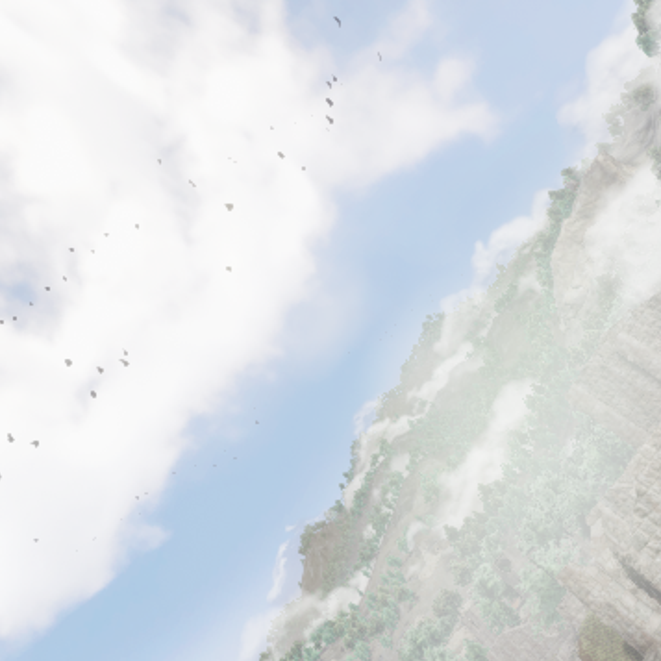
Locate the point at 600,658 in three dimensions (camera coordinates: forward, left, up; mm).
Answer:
(31654, -15203, -18209)

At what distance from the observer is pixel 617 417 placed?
125 feet

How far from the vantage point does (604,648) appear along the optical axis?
31.2 meters

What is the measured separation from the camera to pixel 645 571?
27.7m

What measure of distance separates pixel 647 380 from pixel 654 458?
2111 centimetres

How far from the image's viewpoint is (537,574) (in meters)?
64.3

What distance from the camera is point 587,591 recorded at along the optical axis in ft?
84.3

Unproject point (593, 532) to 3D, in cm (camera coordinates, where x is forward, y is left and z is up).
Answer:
(2946, -1372, -1041)

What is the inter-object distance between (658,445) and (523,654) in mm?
73483

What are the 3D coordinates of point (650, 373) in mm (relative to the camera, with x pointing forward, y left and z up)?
(36036, -20472, -2719)

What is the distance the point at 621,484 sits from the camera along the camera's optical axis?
97.6ft

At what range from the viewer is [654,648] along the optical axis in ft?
78.5

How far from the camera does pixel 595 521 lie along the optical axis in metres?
29.8

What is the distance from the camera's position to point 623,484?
2969 centimetres
